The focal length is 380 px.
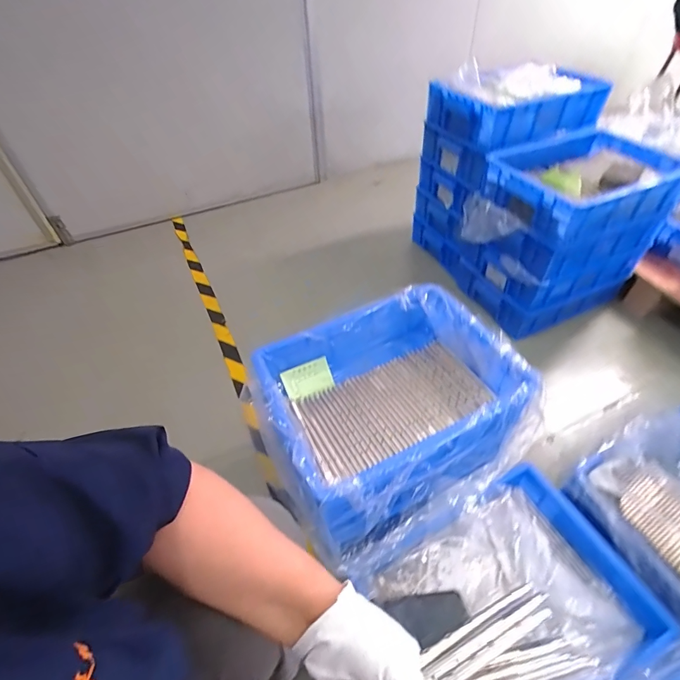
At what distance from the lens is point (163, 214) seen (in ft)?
5.331

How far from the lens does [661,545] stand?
0.626 metres

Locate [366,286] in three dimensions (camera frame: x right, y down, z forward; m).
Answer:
(0.116, -0.231, 1.639)

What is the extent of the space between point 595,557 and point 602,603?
76mm

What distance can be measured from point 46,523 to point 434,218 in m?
1.341

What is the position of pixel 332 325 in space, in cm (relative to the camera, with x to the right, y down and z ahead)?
(-1.4, -2.7, 72.1)

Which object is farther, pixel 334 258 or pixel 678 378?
pixel 334 258

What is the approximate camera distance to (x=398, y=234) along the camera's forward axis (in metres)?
1.481

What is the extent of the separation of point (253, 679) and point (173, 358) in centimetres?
178.9

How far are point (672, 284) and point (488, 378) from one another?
83.4cm

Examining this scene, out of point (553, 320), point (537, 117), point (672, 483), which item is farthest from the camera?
point (553, 320)

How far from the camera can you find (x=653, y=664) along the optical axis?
0.508 meters

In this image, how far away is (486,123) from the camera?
3.266ft

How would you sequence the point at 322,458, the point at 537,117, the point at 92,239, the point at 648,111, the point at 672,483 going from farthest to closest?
the point at 92,239 → the point at 648,111 → the point at 537,117 → the point at 672,483 → the point at 322,458

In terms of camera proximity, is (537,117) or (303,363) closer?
(303,363)

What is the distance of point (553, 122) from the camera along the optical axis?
3.461 feet

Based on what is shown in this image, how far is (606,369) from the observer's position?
106.7cm

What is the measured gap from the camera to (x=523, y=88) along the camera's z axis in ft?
3.621

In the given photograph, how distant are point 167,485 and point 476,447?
0.482 m

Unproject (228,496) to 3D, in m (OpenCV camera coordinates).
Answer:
(-0.098, 0.137, 0.333)

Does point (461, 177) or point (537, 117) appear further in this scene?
point (461, 177)

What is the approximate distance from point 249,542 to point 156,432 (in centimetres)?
12.4

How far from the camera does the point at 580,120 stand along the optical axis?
1.087m
